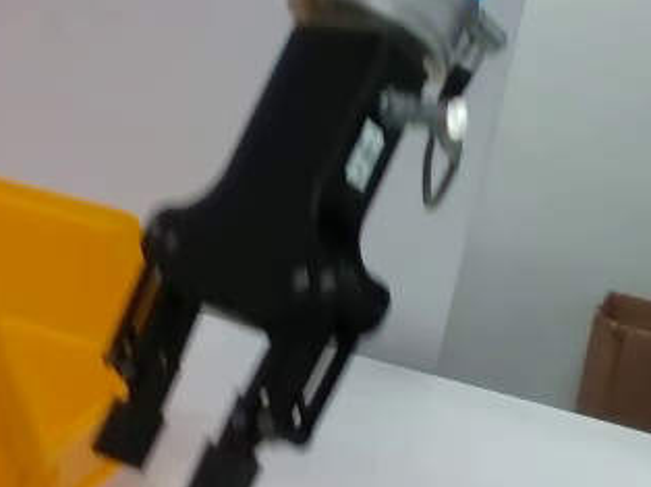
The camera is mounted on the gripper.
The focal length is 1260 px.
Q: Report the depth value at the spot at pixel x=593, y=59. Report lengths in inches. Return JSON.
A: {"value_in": 106.7}
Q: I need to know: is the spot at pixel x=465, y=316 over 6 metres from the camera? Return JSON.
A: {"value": false}
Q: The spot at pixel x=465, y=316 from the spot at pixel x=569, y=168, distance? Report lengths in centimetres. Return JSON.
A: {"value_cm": 40.9}
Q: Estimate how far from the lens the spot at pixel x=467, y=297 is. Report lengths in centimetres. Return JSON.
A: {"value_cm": 285.4}
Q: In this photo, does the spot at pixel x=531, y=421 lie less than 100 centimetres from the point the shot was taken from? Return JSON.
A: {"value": true}
